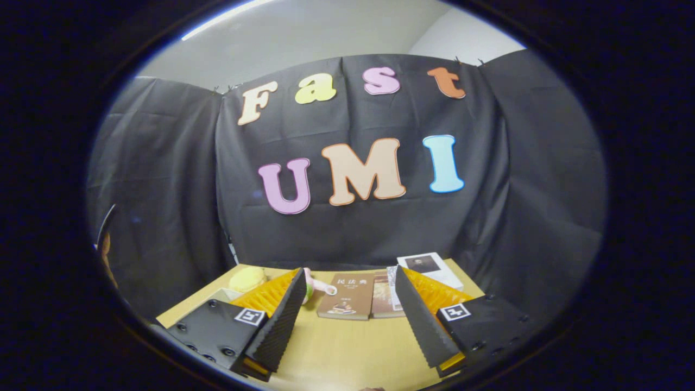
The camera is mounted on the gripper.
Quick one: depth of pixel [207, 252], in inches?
29.8 inches
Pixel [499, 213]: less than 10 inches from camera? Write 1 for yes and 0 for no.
0
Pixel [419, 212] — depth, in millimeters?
802 millimeters
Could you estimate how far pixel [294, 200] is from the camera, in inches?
35.3 inches
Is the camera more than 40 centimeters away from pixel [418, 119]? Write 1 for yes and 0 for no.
1
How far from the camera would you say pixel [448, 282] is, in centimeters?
38.6 centimeters
